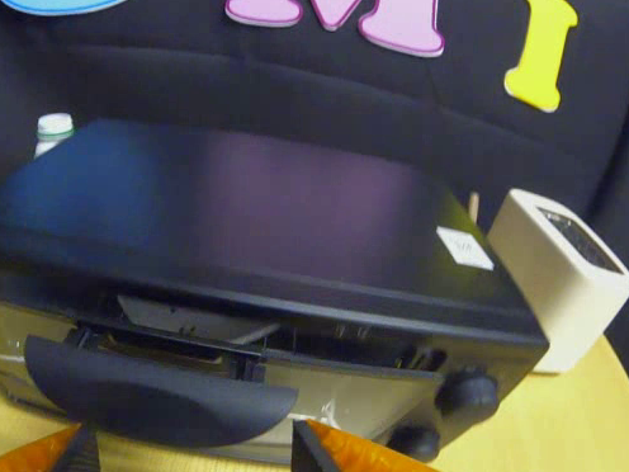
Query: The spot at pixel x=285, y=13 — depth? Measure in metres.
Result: 0.614 metres
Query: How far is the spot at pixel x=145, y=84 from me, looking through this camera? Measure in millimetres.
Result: 630 millimetres
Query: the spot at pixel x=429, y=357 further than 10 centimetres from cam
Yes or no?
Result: yes
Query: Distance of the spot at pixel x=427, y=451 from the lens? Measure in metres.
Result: 0.221 metres
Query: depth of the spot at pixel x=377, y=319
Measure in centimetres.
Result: 17.8 centimetres
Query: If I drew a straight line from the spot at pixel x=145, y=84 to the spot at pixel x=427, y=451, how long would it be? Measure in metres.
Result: 0.706 metres
